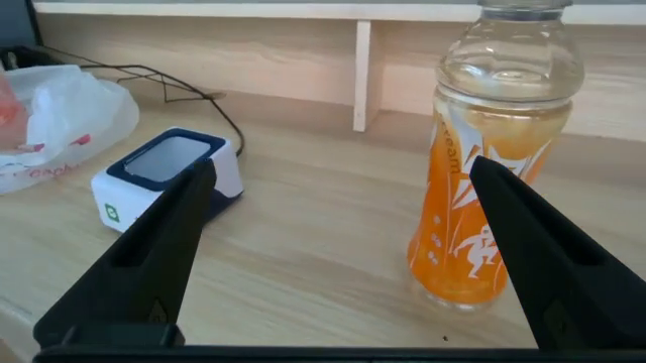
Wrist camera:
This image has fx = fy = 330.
**If you measured from the camera, would the point at (493, 150) or the point at (596, 282) be closer?**
The point at (596, 282).

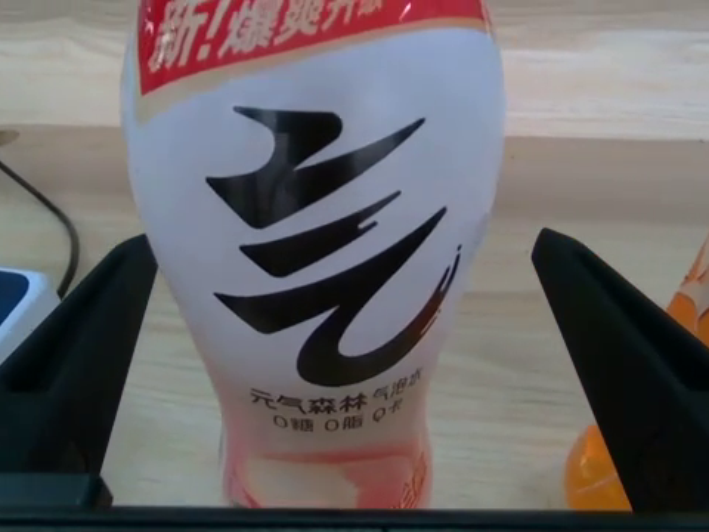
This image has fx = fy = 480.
**If you measured from the camera, would the point at (600, 364) or the point at (141, 71) be closer?**
The point at (141, 71).

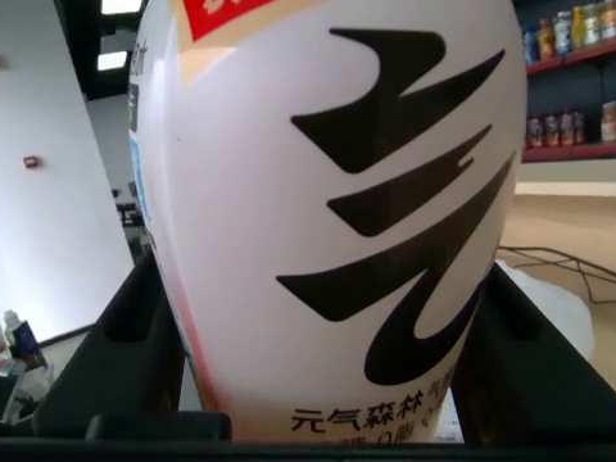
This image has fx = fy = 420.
**If you measured from the camera, would the point at (538, 265) or the point at (68, 267) be closer?**
The point at (538, 265).

